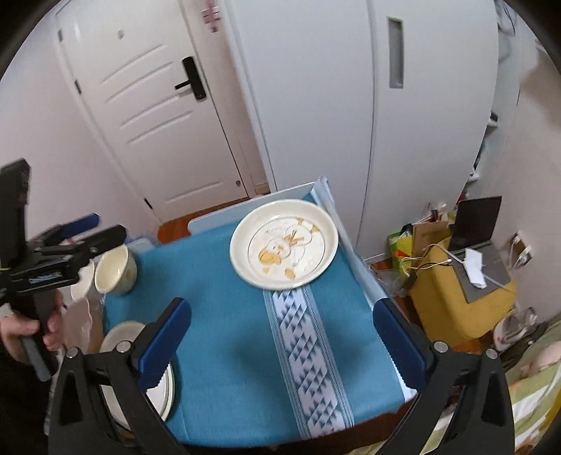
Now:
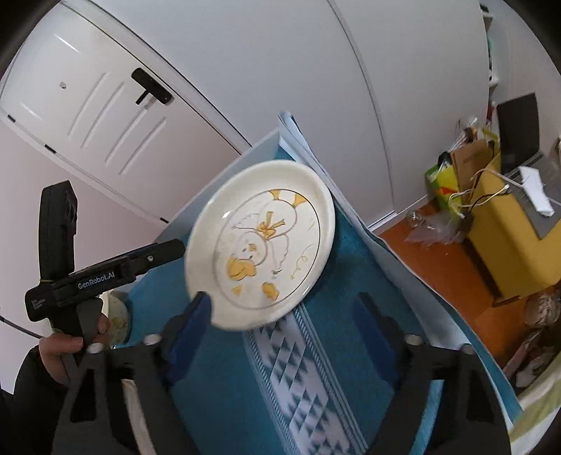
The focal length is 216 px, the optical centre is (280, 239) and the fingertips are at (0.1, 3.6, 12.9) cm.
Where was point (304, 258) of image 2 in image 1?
[313, 261]
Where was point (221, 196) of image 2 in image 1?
[260, 211]
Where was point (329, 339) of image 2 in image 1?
[321, 305]
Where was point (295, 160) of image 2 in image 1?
[317, 205]
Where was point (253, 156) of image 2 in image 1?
[290, 193]
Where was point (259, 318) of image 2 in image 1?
[278, 286]
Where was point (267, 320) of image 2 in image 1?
[283, 288]
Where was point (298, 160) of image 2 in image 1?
[320, 206]
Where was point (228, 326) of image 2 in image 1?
[257, 284]
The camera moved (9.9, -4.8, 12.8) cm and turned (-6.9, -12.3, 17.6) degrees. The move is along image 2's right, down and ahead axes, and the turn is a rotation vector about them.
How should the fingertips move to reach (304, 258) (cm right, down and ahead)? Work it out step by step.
Match in image 1: (313, 261)
Lens distortion: small
Corrected for the turn = (313, 261) rotated by (6.9, 12.3, -17.6) degrees = (363, 217)
Disparity in x = 363 − 304 = 59 px
Pixels from centre = 363 − 280 = 83 px
Depth = (focal length × move right − pixels from centre × move ahead) / disparity = (216 × 9.9 − 83 × 12.8) / 59 = (2138.4 − 1062.4) / 59 = 1076 / 59 = 18.2 cm
Right of the camera = (x − centre x) × depth / focal length = (304 − 280) × 18.2 / 216 = 2.0 cm
Down from the camera = (y − centre y) × depth / focal length = (258 − 239) × 18.2 / 216 = 1.6 cm
Offset = (right, down, depth) − fingertips = (2.0, 1.6, 18.2) − (0.1, 3.6, 12.9) = (1.9, -2.0, 5.3) cm
Between the fingers? no
